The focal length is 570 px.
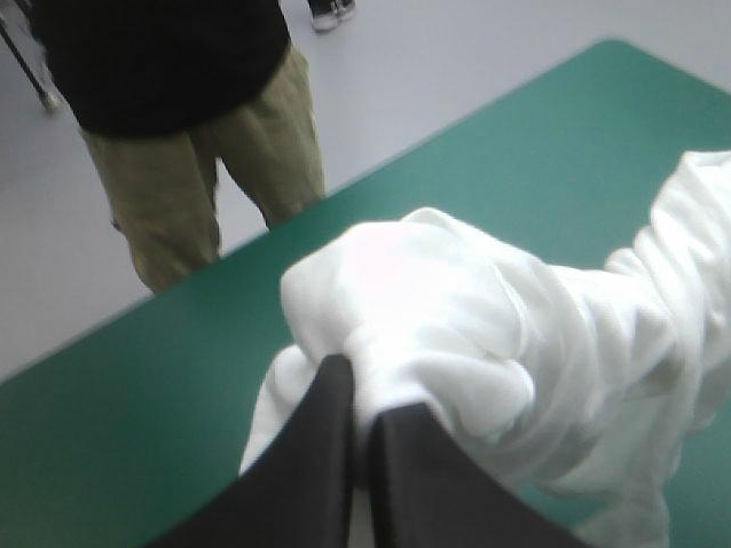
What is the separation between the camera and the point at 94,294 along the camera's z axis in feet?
5.989

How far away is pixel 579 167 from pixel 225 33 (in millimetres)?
494

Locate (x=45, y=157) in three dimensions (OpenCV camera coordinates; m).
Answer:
(-1.280, -0.467, 2.258)

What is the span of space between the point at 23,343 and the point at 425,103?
1566 mm

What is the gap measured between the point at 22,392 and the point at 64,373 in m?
0.046

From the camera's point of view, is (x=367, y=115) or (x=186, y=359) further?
(x=367, y=115)

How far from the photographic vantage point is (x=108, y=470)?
55.7 cm

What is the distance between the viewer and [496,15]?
239.0 centimetres

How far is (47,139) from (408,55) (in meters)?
1.527

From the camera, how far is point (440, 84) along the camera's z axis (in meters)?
2.164

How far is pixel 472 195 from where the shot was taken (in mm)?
706

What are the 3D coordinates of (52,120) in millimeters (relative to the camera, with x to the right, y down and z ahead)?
(-1334, -654, 2398)

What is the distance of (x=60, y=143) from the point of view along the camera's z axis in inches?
90.62

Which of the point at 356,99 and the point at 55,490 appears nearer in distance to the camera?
the point at 55,490

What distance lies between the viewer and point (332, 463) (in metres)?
0.078

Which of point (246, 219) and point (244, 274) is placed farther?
point (246, 219)

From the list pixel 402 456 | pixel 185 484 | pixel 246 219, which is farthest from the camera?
pixel 246 219

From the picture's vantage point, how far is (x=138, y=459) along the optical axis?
0.561m

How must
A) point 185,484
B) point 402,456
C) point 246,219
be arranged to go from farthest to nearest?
1. point 246,219
2. point 185,484
3. point 402,456

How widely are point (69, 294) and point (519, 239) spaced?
1.640 metres

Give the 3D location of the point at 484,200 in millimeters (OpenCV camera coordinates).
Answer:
(147, -92, 699)

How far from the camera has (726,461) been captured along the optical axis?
485 mm

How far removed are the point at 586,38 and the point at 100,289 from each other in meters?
2.020
